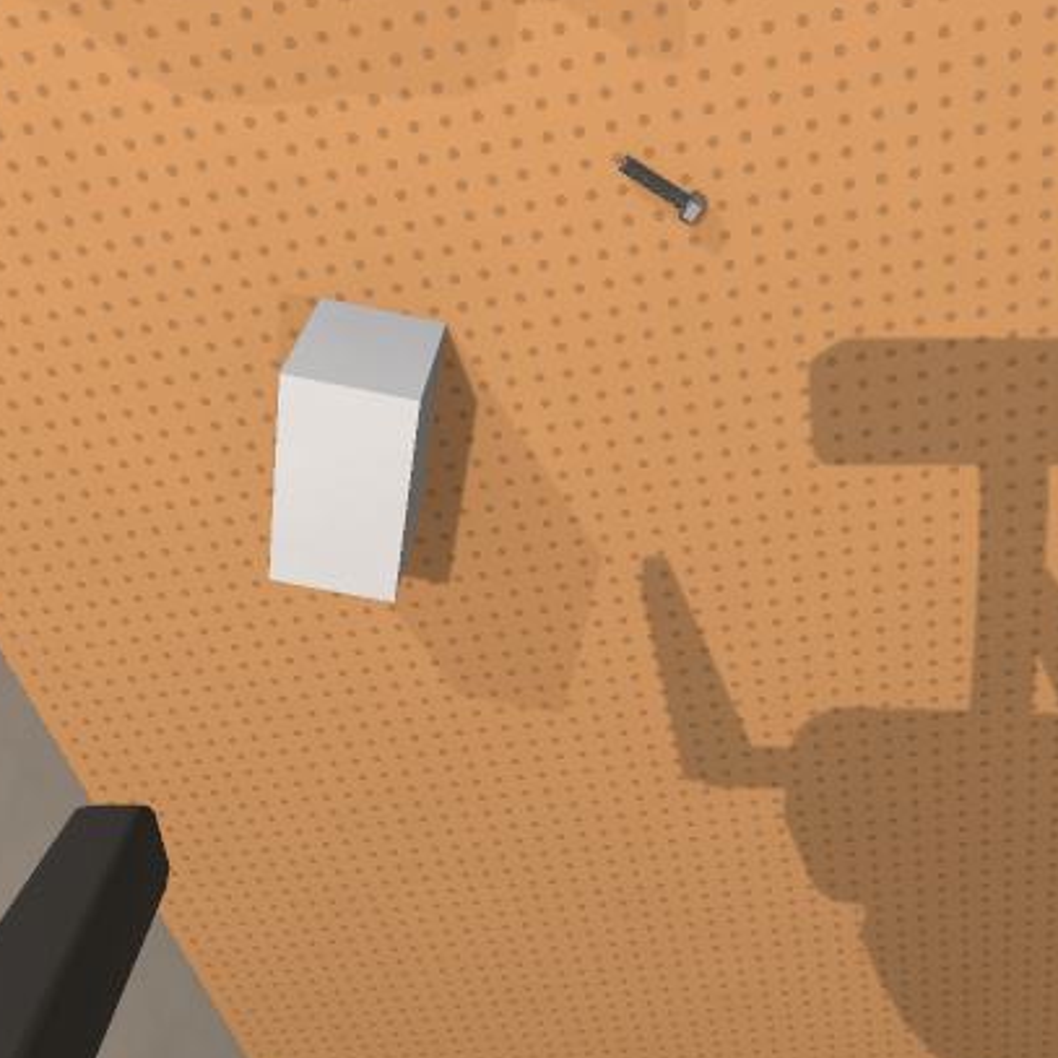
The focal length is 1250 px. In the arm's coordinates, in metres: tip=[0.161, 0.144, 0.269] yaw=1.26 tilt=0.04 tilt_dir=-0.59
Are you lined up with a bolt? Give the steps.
Bolt: at (664, 188)
Spot straight below the gripper: (652, 103)
Error right in the image ≈ 0.004 m
Error up in the image ≈ -0.020 m
Image right, in the arm's axes = (cos(yaw), sin(yaw)) = (cos(1.26), sin(1.26)) = (0.306, 0.952)
Image up, in the arm's axes = (-sin(yaw), cos(yaw)) = (-0.952, 0.306)
Move = error right * image right + error up * image up = 0.004 * (0.306, 0.952) + (-0.020) * (-0.952, 0.306) = (0.020, -0.002) m
New position = tip + move = (0.161, 0.144) + (0.020, -0.002) = (0.181, 0.142) m
Distance to move = sqrt(0.020^2 + (-0.002)^2) = 0.02010 m
Lined up (within 0.02 m)? 0.02010 >= 0.02, so no
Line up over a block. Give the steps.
Block: at (352, 448)
Spot straight below the gripper: (652, 103)
Error right in the image ≈ -0.076 m
Error up in the image ≈ -0.076 m
Image right, in the arm's axes = (cos(yaw), sin(yaw)) = (cos(1.26), sin(1.26)) = (0.306, 0.952)
Image up, in the arm's axes = (-sin(yaw), cos(yaw)) = (-0.952, 0.306)
Move = error right * image right + error up * image up = -0.076 * (0.306, 0.952) + (-0.076) * (-0.952, 0.306) = (0.049, -0.096) m
New position = tip + move = (0.161, 0.144) + (0.049, -0.096) = (0.210, 0.048) m
Distance to move = sqrt(0.049^2 + (-0.096)^2) = 0.108 m
Lined up already (within 0.02 m)? 0.108 >= 0.02, so no
